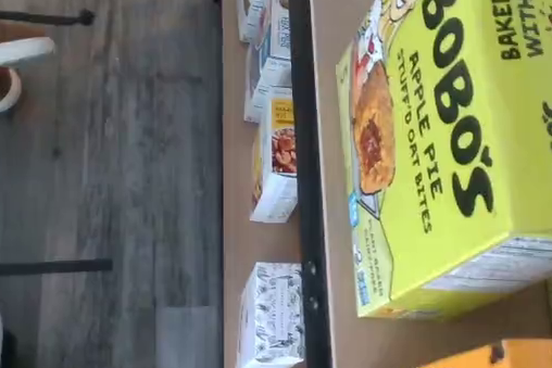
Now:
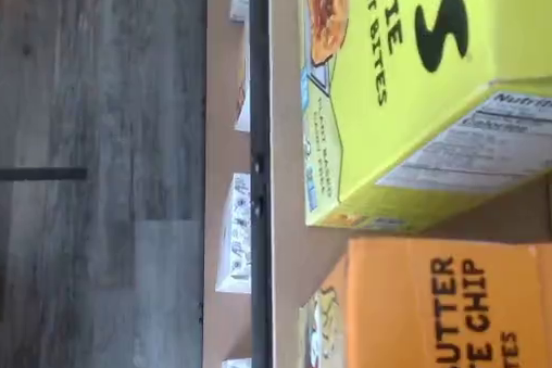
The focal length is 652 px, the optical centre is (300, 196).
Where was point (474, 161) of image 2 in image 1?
[496, 272]
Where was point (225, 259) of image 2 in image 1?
[248, 343]
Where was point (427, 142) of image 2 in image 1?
[465, 263]
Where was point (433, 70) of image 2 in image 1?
[468, 215]
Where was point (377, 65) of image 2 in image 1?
[422, 204]
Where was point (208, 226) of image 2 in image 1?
[227, 312]
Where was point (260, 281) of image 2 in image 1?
[318, 363]
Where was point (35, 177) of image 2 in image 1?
[64, 269]
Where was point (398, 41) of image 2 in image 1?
[439, 191]
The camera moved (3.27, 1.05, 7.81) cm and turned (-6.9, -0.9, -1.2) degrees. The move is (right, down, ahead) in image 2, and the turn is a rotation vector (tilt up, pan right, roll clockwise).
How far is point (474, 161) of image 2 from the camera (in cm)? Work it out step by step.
Match in image 1: (496, 272)
Lens distortion: small
Corrected for the turn = (496, 272) rotated by (6.9, 0.9, 1.2) degrees = (505, 197)
Parallax in y = 197 − 161 = 36 px
Pixels from centre = 197 − 196 = 1 px
Depth = (focal length × move down − pixels from centre × move ahead) ÷ parallax = (652 × 1.05 − 1 × 7.81) ÷ 36 = (684.6 − 7.81) ÷ 36 = 676.79 ÷ 36 = 18.8 cm
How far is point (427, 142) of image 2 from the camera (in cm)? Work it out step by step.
Match in image 1: (465, 263)
Lens distortion: small
Corrected for the turn = (465, 263) rotated by (6.9, 0.9, 1.2) degrees = (474, 188)
Parallax in x = 474 − 427 = 47 px
Pixels from centre = 474 − 300 = 174 px
Depth = (focal length × move right − pixels from centre × move ahead) ÷ parallax = (652 × 3.27 − 174 × 7.81) ÷ 47 = (2132.04 − 1358.94) ÷ 47 = 773.1 ÷ 47 = 16.4 cm
